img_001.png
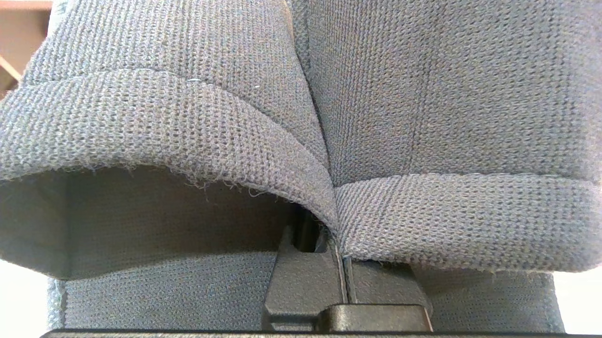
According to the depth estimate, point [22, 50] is 60.3 cm from the camera.
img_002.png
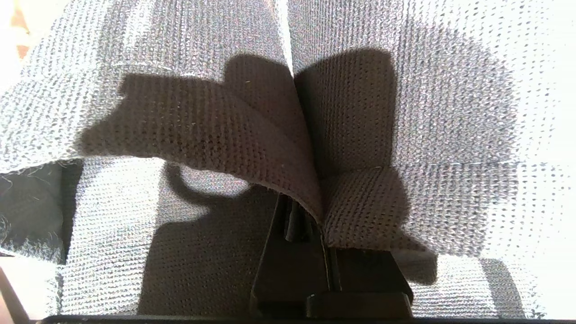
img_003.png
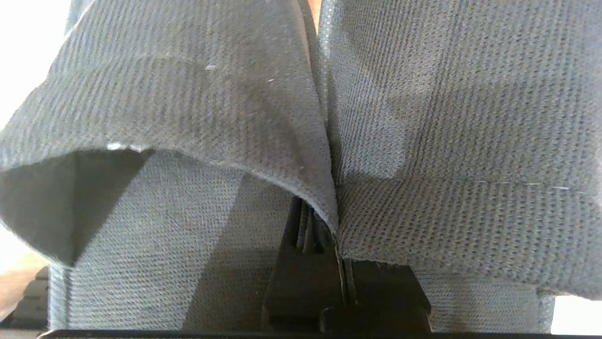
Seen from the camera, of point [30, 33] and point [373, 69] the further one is point [30, 33].
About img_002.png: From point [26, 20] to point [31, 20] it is 0.8 cm.
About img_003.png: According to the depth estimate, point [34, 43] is 36.5 cm from the camera.
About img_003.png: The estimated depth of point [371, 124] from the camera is 11.0 cm.
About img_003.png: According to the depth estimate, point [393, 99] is 11.0 cm from the camera.
